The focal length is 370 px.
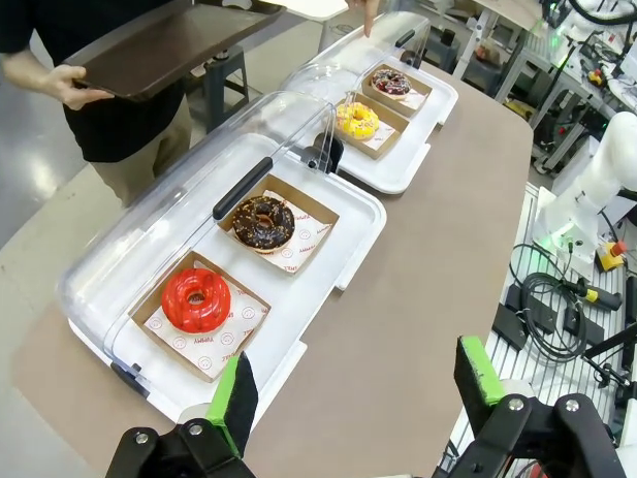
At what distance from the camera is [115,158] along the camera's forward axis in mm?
781

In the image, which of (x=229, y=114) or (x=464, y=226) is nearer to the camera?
(x=464, y=226)

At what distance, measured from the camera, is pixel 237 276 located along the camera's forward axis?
0.526 m

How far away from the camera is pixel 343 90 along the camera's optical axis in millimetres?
531

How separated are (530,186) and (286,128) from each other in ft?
2.817

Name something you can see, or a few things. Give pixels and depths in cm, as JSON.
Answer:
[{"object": "red donut", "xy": [197, 299], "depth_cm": 48.8}]

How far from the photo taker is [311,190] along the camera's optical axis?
2.070 ft

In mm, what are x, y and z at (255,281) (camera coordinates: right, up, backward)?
(-90, -60, -527)

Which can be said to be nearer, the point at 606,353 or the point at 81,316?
the point at 81,316

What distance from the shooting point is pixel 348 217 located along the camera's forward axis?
0.614 meters

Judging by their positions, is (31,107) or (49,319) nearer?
(49,319)

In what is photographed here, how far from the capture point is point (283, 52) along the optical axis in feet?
7.998

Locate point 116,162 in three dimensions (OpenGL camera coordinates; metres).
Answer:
(-0.484, 0.184, -0.795)

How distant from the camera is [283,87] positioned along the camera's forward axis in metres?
0.566

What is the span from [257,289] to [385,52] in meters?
0.460

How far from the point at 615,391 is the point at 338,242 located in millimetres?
824

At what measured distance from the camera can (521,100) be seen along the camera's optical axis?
7.935ft

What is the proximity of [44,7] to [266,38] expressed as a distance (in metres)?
2.408
